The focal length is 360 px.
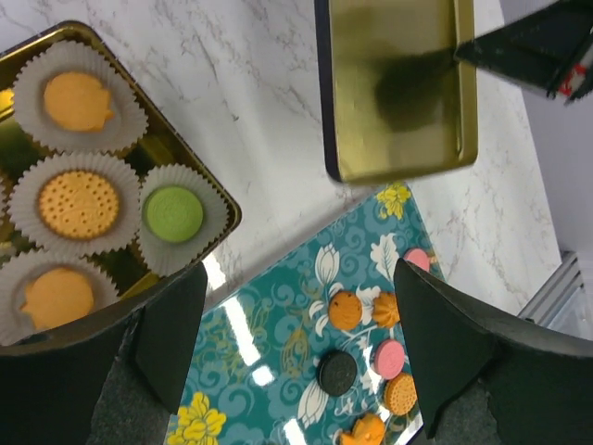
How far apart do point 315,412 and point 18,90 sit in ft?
1.21

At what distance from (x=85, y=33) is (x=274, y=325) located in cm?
27.5

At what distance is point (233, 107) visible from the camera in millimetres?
333

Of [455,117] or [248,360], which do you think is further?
[248,360]

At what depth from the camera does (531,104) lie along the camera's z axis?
2.057 feet

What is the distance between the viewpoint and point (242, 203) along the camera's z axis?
1.106ft

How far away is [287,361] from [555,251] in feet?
1.90

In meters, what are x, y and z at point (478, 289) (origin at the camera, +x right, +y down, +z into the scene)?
(0.261, 0.097, 0.533)

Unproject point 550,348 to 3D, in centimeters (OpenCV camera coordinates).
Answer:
(4.4, 2.2, 6.4)

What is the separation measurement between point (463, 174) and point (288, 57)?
30.4cm

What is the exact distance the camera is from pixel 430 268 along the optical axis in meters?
0.46

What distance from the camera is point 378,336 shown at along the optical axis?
1.374 feet

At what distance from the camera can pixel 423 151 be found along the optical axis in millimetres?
284

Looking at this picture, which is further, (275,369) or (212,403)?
(275,369)

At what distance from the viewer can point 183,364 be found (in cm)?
12.2

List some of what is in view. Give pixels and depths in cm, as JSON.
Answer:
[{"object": "green round", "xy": [173, 214], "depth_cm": 28.9}, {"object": "orange dotted round", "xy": [78, 205], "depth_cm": 25.2}]

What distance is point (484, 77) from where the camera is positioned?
21.53 inches

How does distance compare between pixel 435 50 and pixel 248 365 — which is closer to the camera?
pixel 435 50
